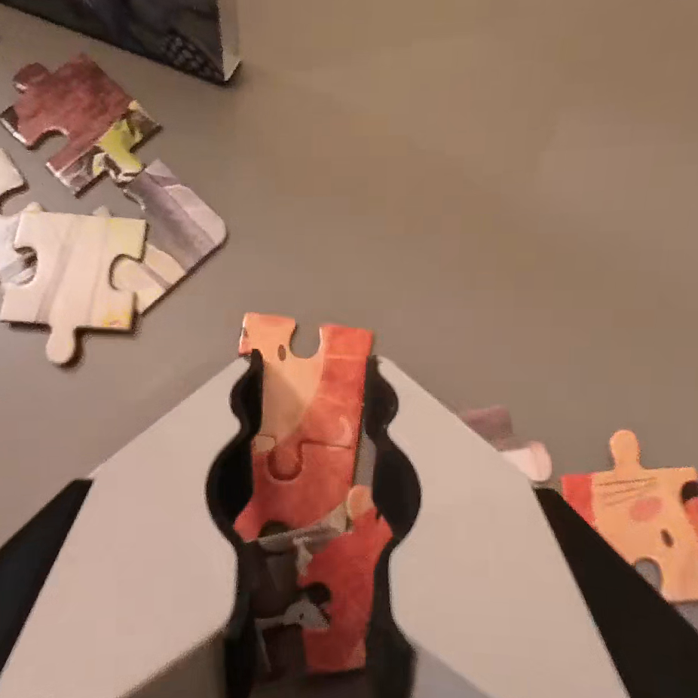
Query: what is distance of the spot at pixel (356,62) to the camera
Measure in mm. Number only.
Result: 188
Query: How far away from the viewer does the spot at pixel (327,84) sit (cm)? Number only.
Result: 18.5
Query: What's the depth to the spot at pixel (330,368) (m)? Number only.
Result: 0.156
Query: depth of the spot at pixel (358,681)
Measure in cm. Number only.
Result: 13.2
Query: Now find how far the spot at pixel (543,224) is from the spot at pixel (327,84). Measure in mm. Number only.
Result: 74
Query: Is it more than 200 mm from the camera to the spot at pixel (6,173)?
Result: No.
